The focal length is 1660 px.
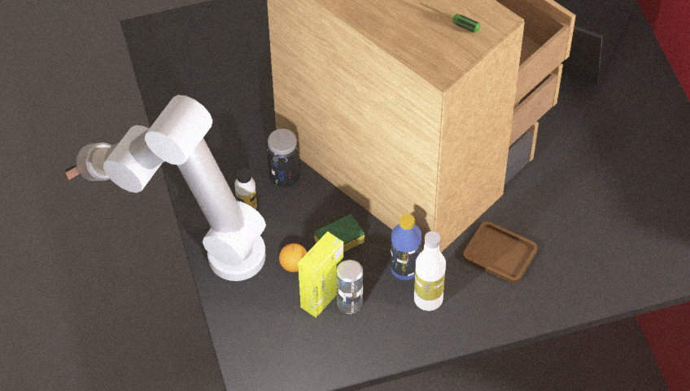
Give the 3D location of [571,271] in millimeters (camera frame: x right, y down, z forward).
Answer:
(476, 160, 3484)

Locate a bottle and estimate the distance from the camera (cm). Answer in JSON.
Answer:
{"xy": [430, 274], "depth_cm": 331.9}

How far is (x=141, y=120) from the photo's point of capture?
4881 mm

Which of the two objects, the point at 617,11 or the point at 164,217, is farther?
the point at 164,217

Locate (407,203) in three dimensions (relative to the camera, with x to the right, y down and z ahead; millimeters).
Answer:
(128, 16, 3418)

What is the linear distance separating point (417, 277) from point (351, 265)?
0.444 feet

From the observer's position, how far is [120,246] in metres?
4.633

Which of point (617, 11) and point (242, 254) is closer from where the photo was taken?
point (242, 254)

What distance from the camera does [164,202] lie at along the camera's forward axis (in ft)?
15.473

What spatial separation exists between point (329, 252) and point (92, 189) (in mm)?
1600

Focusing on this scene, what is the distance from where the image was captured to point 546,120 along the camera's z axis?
3709 millimetres

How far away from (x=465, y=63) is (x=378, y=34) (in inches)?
6.86

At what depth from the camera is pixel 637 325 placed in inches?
176.26

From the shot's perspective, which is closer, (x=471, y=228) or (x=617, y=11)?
(x=471, y=228)

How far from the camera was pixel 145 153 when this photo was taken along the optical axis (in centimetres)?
325.8

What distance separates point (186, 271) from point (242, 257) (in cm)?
121.0

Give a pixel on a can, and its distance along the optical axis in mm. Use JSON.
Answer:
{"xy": [350, 287], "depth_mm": 3338}

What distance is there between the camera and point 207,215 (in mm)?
3352

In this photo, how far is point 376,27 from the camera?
312.2 cm
